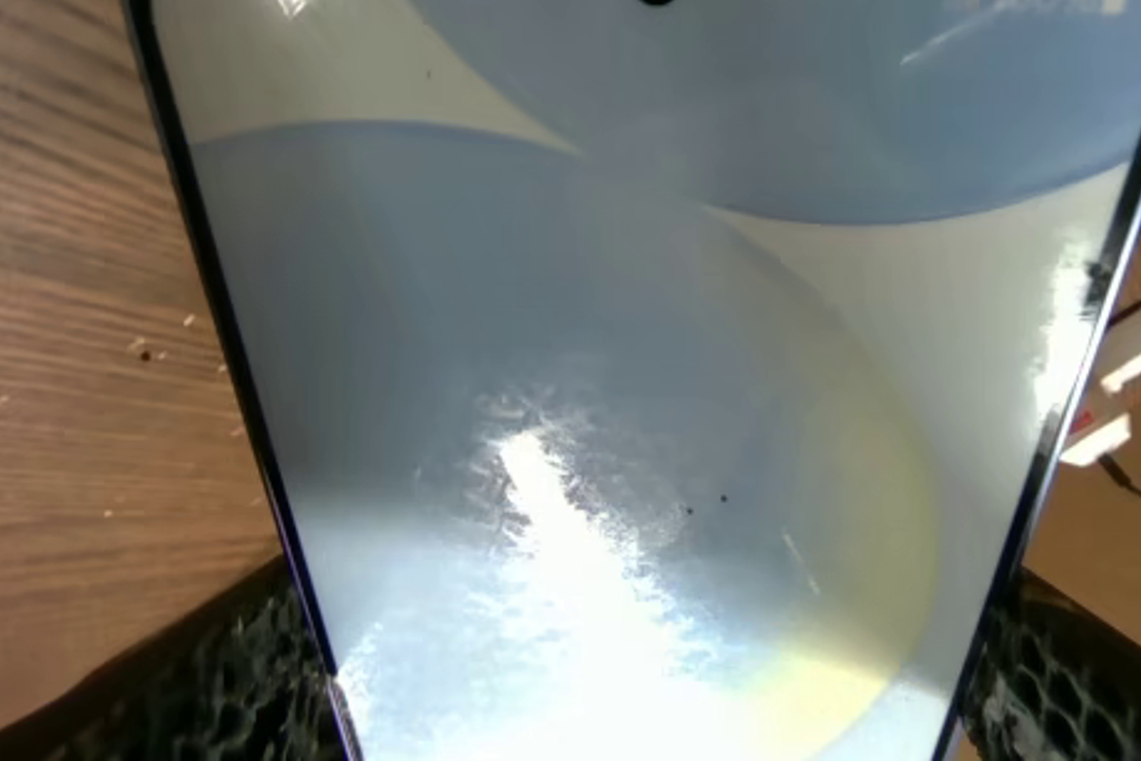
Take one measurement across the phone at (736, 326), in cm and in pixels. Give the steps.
Physical span: about 7.5 cm
Endpoints: (216, 318), (1099, 332)
Span in pixels = sqrt((1099 - 216)^2 + (332 - 318)^2) = 883 px
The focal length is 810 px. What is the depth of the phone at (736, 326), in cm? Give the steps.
Depth = focal length * physical span / span in pixels = 810 * 7.5 / 883 = 6.9 cm
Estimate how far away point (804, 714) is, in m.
0.092
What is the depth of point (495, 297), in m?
0.068
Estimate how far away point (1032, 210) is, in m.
0.063
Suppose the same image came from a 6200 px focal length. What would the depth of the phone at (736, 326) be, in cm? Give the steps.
Depth = focal length * physical span / span in pixels = 6200 * 7.5 / 883 = 52.7 cm
